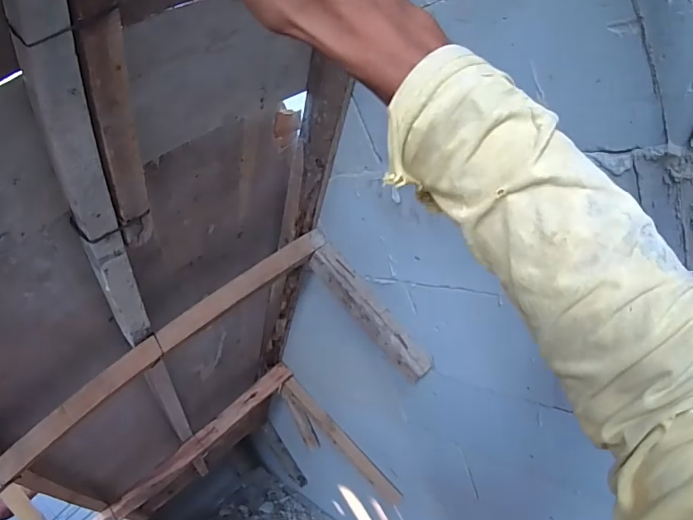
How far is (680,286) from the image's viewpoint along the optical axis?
0.607 ft

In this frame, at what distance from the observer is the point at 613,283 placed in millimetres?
193

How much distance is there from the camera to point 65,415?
670 mm

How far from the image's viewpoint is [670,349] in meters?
0.18

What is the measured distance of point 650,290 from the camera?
0.19 metres

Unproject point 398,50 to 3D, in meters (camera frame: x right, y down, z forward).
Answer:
(0.023, -0.094, 0.214)

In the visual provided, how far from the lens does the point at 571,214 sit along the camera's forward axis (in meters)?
0.20

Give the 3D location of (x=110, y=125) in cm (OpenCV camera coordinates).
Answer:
(-21.7, -12.8, 42.2)

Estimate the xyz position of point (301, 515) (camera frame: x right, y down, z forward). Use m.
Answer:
(-0.244, 1.352, 2.454)

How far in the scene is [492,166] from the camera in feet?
0.69

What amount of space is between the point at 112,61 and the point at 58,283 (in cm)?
36.5

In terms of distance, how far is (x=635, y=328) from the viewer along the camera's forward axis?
188mm

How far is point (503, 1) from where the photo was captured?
0.46 meters
